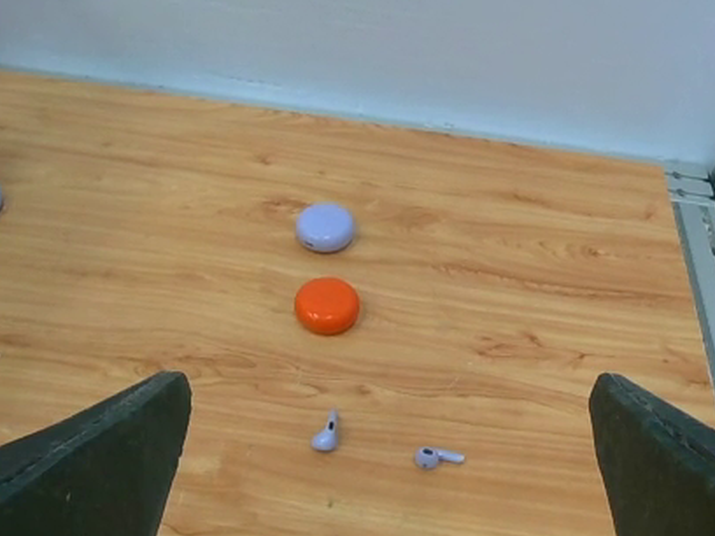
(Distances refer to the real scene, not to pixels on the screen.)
Point (665,230) from point (305,258), distance? No need to be exact. Tell me briefly.
About 34 centimetres apart.
Which one is more in the foreground, point (242,41) or point (20,303)? Tell me briefly.
point (20,303)
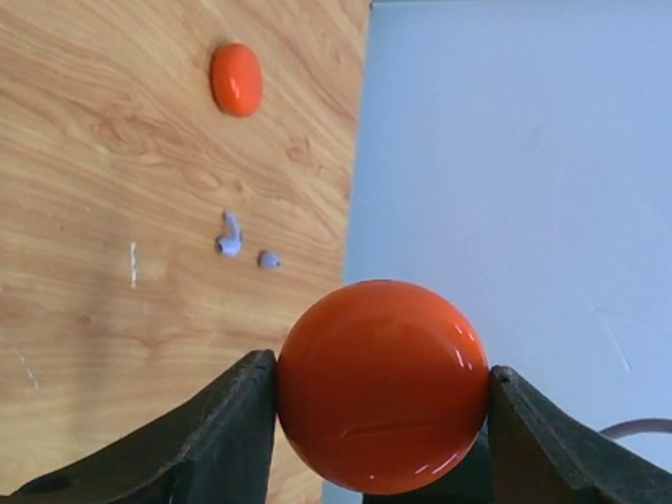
Point (133,238) from point (475,83), distance? No need to be exact. Tell me briefly.
About 57 centimetres apart.
Which one is more in the foreground, point (133,238) or point (475,83)? Tell me briefly.
point (133,238)
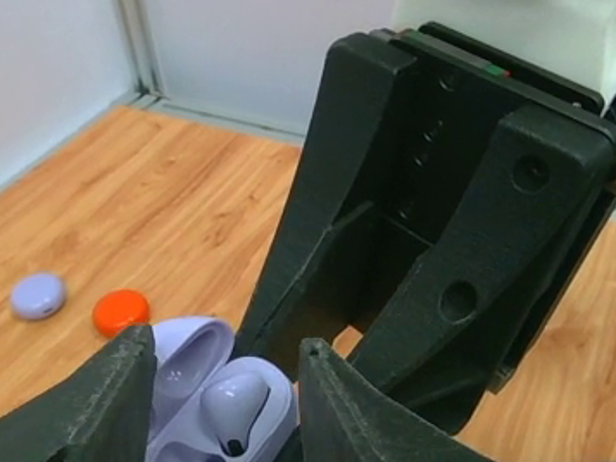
Point (176,295) from point (513,419), distance? No need to be exact. Tell me briefly.
About 29 centimetres apart.
Which one is more in the foreground, point (176,295) or point (513,419)? Tell me briefly.
point (513,419)
